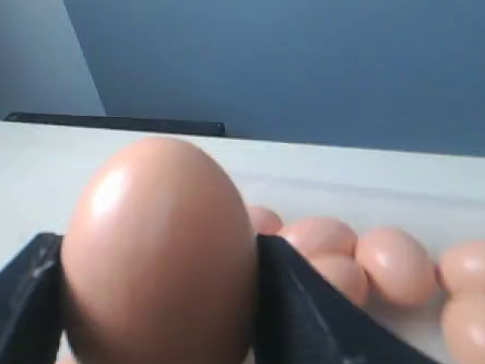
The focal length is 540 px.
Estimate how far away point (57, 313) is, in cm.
11.0
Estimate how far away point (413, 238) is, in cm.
34.2
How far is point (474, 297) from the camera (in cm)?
30.0
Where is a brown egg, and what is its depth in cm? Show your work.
Position in the image: (160, 259)
Edge pixels: (66, 275), (256, 275)
Apparent span = 256 - 66 = 190 px
Physical span ~ 3.7 cm
Depth = focal length * physical span / apparent span = 540 * 3.7 / 190 = 10.5 cm
